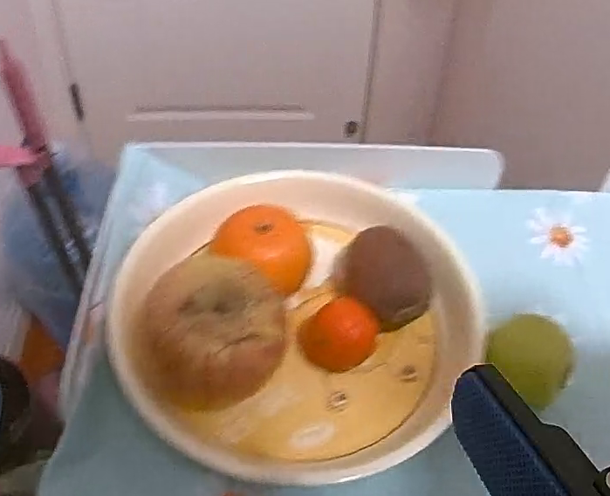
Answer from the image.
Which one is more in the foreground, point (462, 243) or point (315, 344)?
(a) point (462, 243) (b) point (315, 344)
(b) point (315, 344)
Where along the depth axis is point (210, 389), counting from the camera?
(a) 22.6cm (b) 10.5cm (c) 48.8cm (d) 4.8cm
(a) 22.6cm
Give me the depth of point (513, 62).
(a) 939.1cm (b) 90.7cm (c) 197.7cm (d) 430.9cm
(b) 90.7cm
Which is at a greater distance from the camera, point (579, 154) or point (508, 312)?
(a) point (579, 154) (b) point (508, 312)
(a) point (579, 154)
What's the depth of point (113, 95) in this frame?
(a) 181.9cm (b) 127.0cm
(b) 127.0cm
